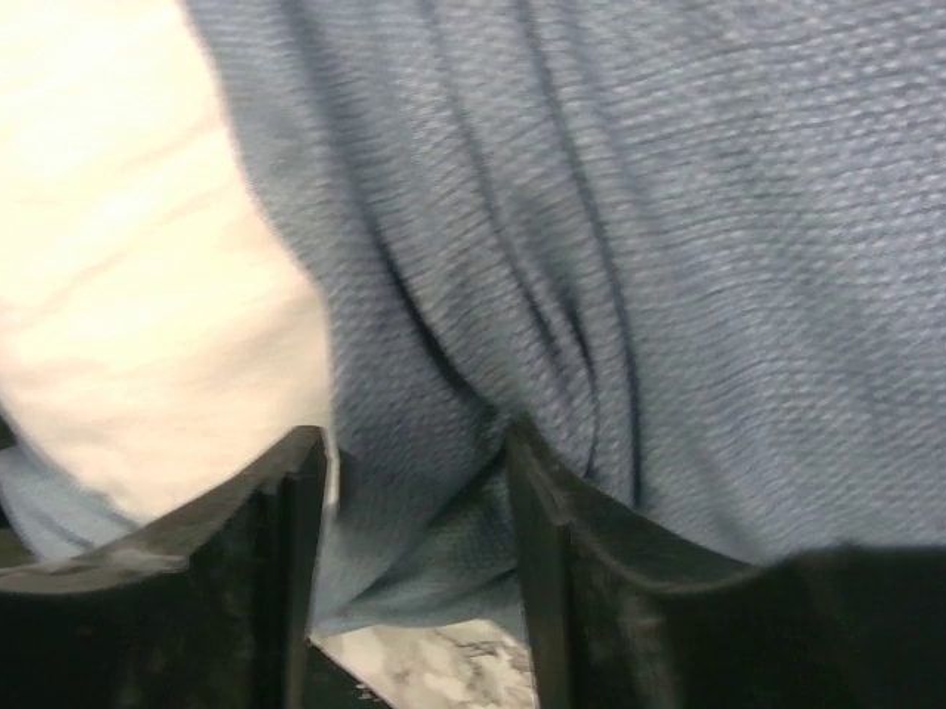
the pillow at [118, 296] or the pillowcase at [769, 266] nearest fingertips - The pillowcase
